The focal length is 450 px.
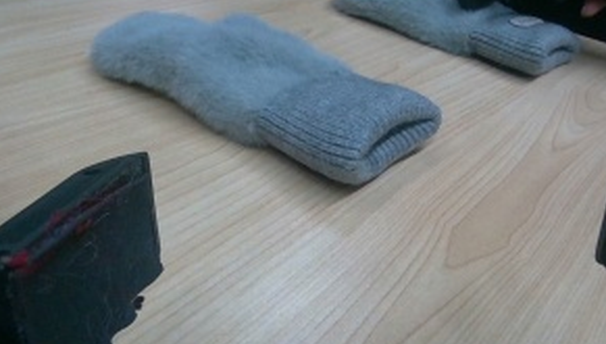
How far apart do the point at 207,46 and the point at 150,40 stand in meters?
0.033

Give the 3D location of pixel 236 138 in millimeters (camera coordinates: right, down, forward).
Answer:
(-35, -18, 246)

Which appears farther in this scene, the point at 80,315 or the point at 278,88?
the point at 278,88

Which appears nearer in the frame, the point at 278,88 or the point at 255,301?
the point at 255,301

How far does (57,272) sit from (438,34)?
14.41 inches

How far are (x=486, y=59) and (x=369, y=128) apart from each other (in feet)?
0.695

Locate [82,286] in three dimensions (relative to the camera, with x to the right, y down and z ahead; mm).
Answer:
(-32, 17, 69)

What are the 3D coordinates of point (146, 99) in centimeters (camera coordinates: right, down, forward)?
(-9.4, -4.4, 28.0)

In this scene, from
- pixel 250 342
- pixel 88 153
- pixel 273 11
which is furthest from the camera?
pixel 273 11

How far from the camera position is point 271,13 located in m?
0.420

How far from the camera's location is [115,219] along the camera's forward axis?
0.077 m

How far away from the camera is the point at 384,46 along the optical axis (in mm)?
373

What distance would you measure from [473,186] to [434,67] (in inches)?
5.89

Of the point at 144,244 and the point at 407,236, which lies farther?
the point at 407,236

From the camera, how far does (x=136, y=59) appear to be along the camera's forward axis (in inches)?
10.54

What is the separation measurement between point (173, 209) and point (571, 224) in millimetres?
185

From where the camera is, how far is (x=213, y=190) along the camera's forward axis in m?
0.215

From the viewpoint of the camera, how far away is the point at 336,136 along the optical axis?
0.686 ft

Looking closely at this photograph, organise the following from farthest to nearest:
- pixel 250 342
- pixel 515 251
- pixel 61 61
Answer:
pixel 61 61
pixel 515 251
pixel 250 342

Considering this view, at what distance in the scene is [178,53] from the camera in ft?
0.843

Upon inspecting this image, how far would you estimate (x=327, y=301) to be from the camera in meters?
0.168

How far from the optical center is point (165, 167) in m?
0.228

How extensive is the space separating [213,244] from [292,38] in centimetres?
16.0
